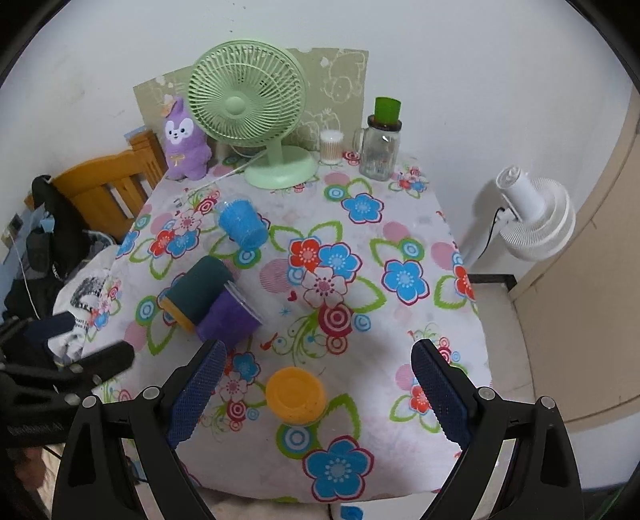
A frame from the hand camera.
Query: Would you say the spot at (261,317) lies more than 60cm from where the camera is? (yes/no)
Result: No.
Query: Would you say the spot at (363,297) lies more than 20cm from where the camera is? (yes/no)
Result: Yes.
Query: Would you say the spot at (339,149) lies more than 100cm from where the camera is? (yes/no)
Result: No.
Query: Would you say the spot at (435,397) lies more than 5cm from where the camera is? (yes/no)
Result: Yes.
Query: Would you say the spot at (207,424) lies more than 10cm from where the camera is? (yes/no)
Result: Yes.
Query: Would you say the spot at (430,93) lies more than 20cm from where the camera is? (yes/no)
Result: Yes.
